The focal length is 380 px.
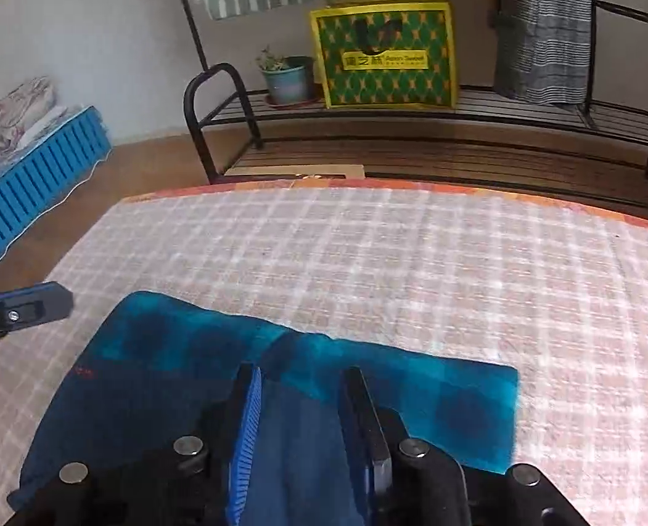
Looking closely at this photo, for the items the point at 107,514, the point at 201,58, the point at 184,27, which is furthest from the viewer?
the point at 184,27

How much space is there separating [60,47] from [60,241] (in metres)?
1.160

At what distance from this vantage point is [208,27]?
122.7cm

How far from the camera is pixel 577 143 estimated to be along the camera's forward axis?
1.047 meters

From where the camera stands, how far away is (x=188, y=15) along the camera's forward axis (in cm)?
90.1

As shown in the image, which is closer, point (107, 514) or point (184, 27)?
point (107, 514)

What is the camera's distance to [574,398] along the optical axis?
246 millimetres

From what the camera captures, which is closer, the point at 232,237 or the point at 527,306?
the point at 527,306

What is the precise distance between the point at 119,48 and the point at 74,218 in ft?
2.814

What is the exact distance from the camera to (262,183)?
0.563m

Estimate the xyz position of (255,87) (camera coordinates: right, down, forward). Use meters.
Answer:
(-0.256, -0.686, 1.353)

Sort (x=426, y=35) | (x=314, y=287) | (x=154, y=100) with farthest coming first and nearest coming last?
(x=154, y=100)
(x=426, y=35)
(x=314, y=287)

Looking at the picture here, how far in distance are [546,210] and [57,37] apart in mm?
2267

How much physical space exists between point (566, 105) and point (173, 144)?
1.632 meters

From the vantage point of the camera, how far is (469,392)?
0.210 meters

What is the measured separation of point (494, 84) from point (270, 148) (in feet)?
2.751

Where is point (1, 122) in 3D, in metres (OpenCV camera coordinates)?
(-1.669, -0.766, 1.354)

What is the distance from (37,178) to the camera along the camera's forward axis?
1455mm

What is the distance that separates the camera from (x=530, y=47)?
0.561 metres

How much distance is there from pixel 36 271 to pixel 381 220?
1358 mm

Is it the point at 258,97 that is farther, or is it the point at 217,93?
the point at 217,93

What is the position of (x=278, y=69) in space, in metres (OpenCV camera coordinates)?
(-0.116, -0.536, 0.951)

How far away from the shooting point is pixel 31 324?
0.155 m
